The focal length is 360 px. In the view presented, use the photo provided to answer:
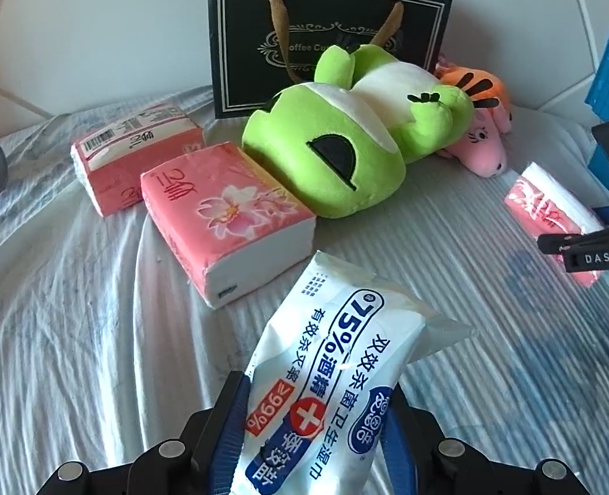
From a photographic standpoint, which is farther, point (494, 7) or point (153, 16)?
point (494, 7)

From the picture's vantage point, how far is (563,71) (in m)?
0.524

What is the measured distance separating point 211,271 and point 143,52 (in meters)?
0.415

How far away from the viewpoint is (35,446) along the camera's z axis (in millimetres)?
160

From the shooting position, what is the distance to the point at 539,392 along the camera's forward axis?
0.685 feet

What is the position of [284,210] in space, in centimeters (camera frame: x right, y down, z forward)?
(-1.4, -2.5, 23.8)

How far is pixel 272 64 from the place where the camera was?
37.4 centimetres

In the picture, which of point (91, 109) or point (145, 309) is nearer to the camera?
point (145, 309)

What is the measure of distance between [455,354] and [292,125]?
206 millimetres

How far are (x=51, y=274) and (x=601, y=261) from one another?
43.7 centimetres

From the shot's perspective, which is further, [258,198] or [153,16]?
[153,16]

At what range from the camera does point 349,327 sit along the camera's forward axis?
0.369 ft

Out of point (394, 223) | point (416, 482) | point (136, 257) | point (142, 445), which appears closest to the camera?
point (416, 482)

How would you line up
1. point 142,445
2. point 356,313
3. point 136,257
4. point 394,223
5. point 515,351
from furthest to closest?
point 394,223, point 136,257, point 515,351, point 142,445, point 356,313

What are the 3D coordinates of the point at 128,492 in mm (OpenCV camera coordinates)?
(-39, 51, 57)

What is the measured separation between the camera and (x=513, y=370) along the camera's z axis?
221 mm

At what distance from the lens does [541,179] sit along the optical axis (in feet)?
0.865

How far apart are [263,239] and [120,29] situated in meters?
0.428

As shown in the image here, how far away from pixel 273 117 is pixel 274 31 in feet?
0.503

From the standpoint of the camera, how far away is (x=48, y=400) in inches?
7.22

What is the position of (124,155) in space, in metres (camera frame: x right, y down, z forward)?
(-0.154, -0.082, 0.271)

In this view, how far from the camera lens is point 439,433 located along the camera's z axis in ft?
0.262

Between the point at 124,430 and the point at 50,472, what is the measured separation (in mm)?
68
